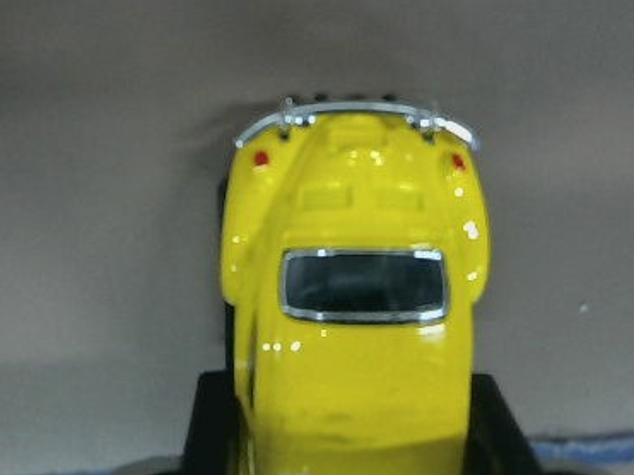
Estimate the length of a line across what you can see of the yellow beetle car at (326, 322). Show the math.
True size ≈ 4.1 cm
Endpoints: (231, 322), (470, 322)
Size in the image = 470 - 231 = 239 px
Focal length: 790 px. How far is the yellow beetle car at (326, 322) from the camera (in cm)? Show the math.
Depth = focal length · true size / size in the image = 790 · 4.1 / 239 = 13.6 cm
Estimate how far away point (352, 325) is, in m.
0.129
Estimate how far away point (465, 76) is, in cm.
15.0
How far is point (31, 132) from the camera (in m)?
0.148
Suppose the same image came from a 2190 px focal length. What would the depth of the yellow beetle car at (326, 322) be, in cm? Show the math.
Depth = focal length · true size / size in the image = 2190 · 4.1 / 239 = 37.6 cm
